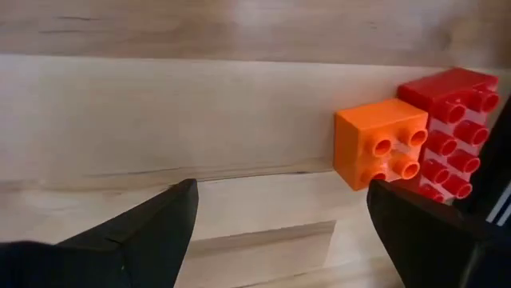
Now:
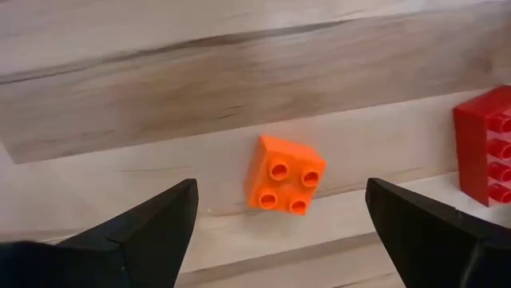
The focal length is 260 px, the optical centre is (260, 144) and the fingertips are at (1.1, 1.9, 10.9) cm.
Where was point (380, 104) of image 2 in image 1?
[310, 62]
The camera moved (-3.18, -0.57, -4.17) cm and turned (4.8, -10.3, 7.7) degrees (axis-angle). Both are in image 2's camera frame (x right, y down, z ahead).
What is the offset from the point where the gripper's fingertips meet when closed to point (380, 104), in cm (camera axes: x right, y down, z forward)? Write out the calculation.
Match in image 1: (310, 62)
Lens distortion: small
Corrected for the turn = (310, 62) rotated by (-4.8, 10.3, -7.7) degrees = (348, 73)
Shift in x = 348 - 380 = -32 px
Pixels from centre = 348 - 260 = 88 px
Depth = (focal length × move right - pixels from centre × move ahead) / shift = (260 × (-3.18) - 88 × (-4.17)) / (-32) = (-826.8 - (-366.96)) / (-32) = -459.84 / (-32) = 14.4 cm
Right of the camera = (x - centre x) × depth / focal length = (380 - 260) × 14.4 / 260 = 6.6 cm
Down from the camera = (y - centre y) × depth / focal length = (104 - 144) × 14.4 / 260 = -2.2 cm
Offset = (right, down, depth) - fingertips = (6.6, -2.2, 14.4) - (1.1, 1.9, 10.9) = (5.5, -4.1, 3.5) cm
Between the fingers? no
